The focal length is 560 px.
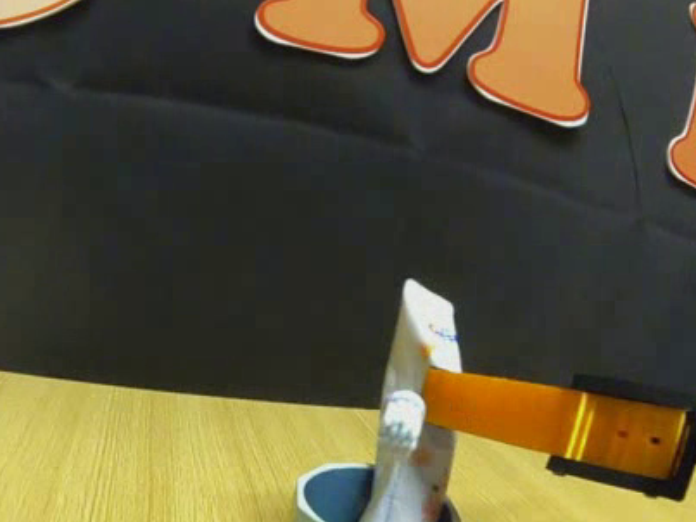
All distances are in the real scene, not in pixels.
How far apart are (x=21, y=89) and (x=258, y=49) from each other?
0.763 feet

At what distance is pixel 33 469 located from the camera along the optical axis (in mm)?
342

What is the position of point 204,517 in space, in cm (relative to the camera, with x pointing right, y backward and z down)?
(-9.8, -34.6, 20.8)

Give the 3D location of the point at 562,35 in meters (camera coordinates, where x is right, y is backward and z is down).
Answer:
(0.265, -0.580, -0.309)

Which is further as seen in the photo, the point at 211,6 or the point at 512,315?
the point at 512,315

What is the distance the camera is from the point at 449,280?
0.615 metres

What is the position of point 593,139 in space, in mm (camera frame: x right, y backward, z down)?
(308, -628, -176)

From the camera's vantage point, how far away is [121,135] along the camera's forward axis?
48.1 centimetres

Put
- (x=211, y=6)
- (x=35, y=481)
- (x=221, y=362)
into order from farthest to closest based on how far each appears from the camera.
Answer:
(x=221, y=362), (x=211, y=6), (x=35, y=481)

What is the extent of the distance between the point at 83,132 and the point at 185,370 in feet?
0.979

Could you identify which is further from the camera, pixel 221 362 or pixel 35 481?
pixel 221 362

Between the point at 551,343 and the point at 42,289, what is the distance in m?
0.608

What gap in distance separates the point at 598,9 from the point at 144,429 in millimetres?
766

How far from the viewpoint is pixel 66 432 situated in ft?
1.357

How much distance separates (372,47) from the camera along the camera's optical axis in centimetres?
52.6

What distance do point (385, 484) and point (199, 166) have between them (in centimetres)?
38.8

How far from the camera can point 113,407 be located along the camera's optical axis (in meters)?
0.487

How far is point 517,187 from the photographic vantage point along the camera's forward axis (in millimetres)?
611

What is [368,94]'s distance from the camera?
539mm

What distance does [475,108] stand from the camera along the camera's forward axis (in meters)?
0.574

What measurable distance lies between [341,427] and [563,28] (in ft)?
1.929

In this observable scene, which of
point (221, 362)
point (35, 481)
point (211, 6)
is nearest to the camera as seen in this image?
point (35, 481)

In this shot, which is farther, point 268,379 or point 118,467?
point 268,379
